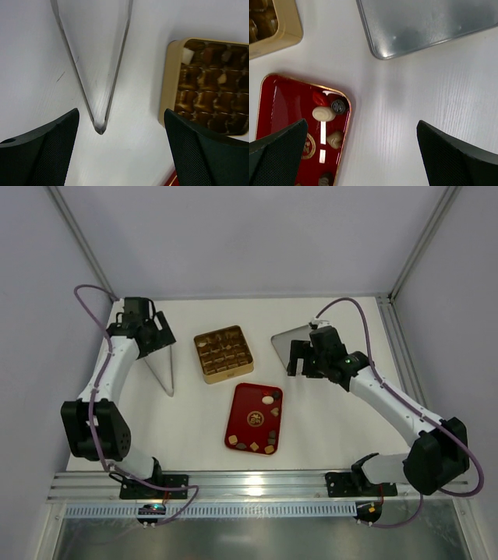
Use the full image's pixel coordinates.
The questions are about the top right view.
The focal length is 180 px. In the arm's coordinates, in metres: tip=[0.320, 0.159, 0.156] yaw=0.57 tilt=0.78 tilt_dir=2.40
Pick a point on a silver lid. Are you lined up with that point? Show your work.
Silver lid: at (433, 19)
Spot straight below the gripper: (384, 103)
Offset right in the image ≈ 0.066 m
Offset up in the image ≈ 0.120 m
Image right, in the arm's axes = (cos(yaw), sin(yaw)) = (cos(0.57), sin(0.57)) = (0.842, 0.540)
Image up, in the arm's axes = (-sin(yaw), cos(yaw)) = (-0.540, 0.842)
Move = offset right × image right + offset up × image up = 0.066 × (0.842, 0.540) + 0.120 × (-0.540, 0.842) = (-0.009, 0.137) m
Goal = tip + move = (0.320, 0.159) + (-0.009, 0.137) = (0.311, 0.296) m
Distance to move = √((-0.009)² + 0.137²) = 0.137 m
Lined up (within 0.02 m)? 0.137 ≥ 0.02, so no
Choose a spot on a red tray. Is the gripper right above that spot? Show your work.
Red tray: at (273, 102)
Spot straight below the gripper: (384, 103)
Offset right in the image ≈ -0.201 m
Offset up in the image ≈ -0.006 m
Image right, in the arm's axes = (cos(yaw), sin(yaw)) = (cos(0.57), sin(0.57)) = (0.842, 0.540)
Image up, in the arm's axes = (-sin(yaw), cos(yaw)) = (-0.540, 0.842)
Move = offset right × image right + offset up × image up = -0.201 × (0.842, 0.540) + (-0.006) × (-0.540, 0.842) = (-0.166, -0.114) m
Goal = tip + move = (0.320, 0.159) + (-0.166, -0.114) = (0.154, 0.045) m
Distance to move = √((-0.166)² + (-0.114)²) = 0.201 m
Lined up (within 0.02 m)? 0.201 ≥ 0.02, so no
